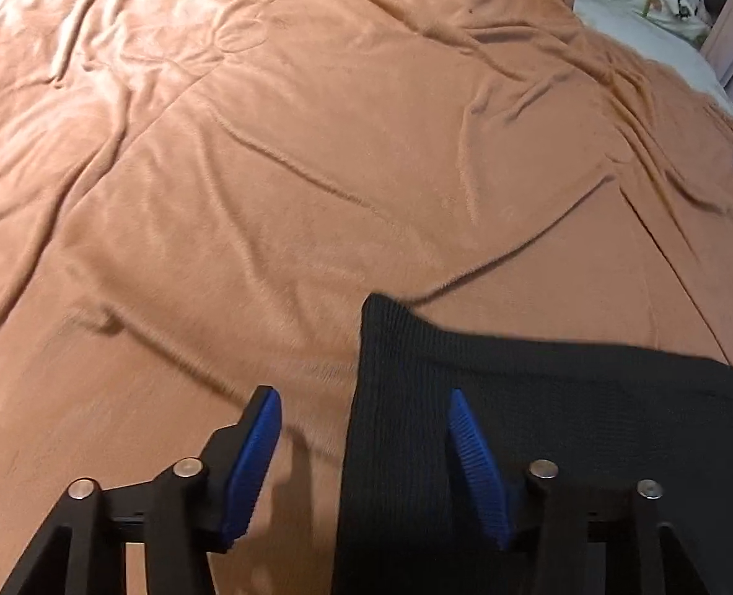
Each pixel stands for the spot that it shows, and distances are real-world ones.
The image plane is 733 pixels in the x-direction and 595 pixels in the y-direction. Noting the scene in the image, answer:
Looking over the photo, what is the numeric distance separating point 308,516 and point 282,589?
34 mm

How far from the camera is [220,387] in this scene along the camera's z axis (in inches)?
5.73

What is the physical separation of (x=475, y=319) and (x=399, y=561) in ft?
0.392

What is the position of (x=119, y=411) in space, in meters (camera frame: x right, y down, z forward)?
(-0.104, 0.049, 0.132)

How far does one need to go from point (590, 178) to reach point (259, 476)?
299 millimetres

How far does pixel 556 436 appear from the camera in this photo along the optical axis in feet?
0.476

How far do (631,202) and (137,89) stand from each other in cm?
41.5

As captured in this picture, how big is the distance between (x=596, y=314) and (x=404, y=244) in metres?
0.127

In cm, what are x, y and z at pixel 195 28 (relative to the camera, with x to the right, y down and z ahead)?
(-16.2, -25.6, 26.9)

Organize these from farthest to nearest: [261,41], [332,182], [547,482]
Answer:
1. [261,41]
2. [332,182]
3. [547,482]

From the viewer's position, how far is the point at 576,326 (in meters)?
0.197

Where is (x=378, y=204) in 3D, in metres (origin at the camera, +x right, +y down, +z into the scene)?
(0.007, -0.052, 0.208)

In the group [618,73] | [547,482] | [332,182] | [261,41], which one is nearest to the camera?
[547,482]

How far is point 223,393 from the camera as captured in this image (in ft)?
0.477

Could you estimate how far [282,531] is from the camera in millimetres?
124

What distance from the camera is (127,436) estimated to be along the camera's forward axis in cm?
12.7

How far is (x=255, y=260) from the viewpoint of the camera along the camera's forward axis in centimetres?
17.8

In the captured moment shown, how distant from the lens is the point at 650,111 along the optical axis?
31.2 centimetres

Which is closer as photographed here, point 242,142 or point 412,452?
point 412,452

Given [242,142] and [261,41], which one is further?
[261,41]

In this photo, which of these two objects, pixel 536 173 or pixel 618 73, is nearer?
pixel 536 173

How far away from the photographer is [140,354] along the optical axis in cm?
14.5
